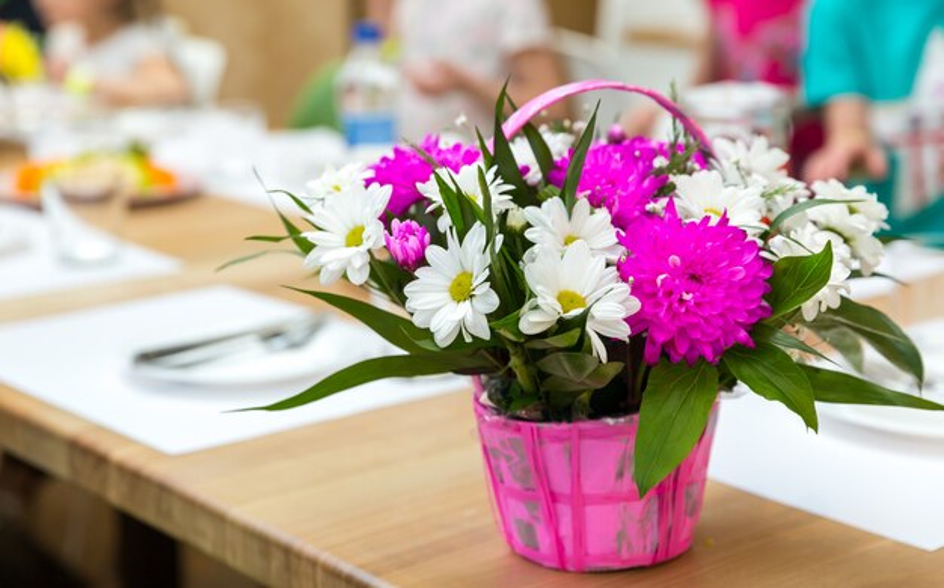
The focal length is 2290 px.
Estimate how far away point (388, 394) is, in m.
1.804
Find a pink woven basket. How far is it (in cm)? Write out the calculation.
Position in the image: (588, 460)
Edge pixels: (579, 85), (588, 569)
Apparent size = √((588 − 579)² + (569 − 85)²) = 484 px
Actual size ≈ 31.1 cm
Distance from the camera = focal length × actual size / apparent size = 2290 × 31.1 / 484 = 147.1 cm
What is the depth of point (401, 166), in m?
1.467
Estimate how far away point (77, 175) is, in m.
2.332
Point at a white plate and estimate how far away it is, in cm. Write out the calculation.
Position in the image: (282, 364)
Edge pixels: (134, 373), (400, 352)
Apparent size = √((400 − 134)² + (373 − 352)²) = 267 px
Actual size ≈ 21.7 cm
Distance from the camera = focal length × actual size / apparent size = 2290 × 21.7 / 267 = 186.1 cm
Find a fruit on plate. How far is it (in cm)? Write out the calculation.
Position in the image: (97, 175)
Edge pixels: (14, 177), (175, 175)
Apparent size = √((175 − 14)² + (177 − 175)²) = 161 px
Actual size ≈ 16.9 cm
Distance from the camera = focal length × actual size / apparent size = 2290 × 16.9 / 161 = 240.4 cm
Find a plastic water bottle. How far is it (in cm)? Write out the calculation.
Position in the image: (368, 91)
Edge pixels: (364, 21), (370, 147)
Apparent size = √((370 − 364)² + (147 − 21)²) = 126 px
Actual size ≈ 15.7 cm
Distance from the camera = focal length × actual size / apparent size = 2290 × 15.7 / 126 = 285.3 cm
